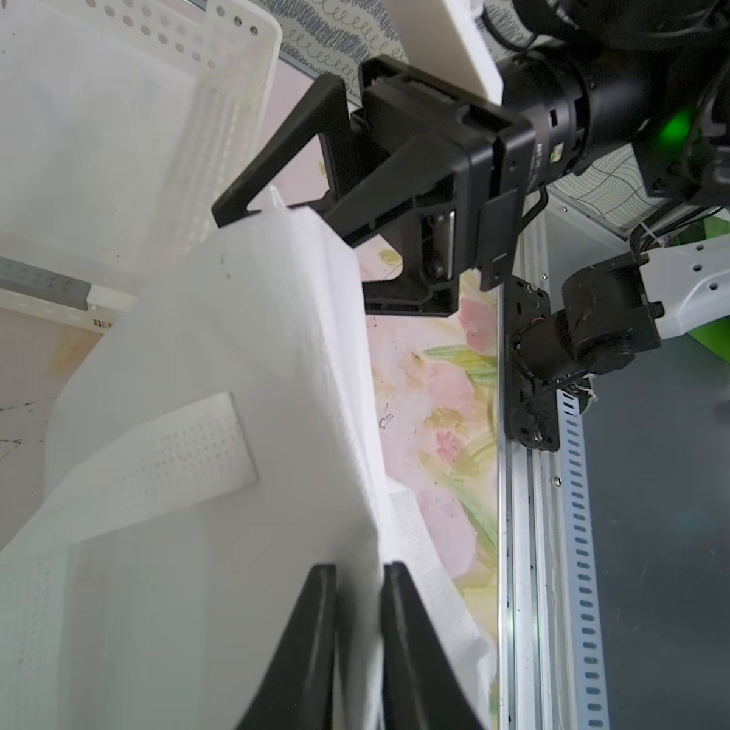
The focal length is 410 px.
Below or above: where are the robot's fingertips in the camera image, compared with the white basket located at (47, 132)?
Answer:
Below.
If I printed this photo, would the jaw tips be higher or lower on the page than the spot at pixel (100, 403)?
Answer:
Lower.
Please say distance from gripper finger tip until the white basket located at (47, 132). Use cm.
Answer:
Approximately 39.6 centimeters.
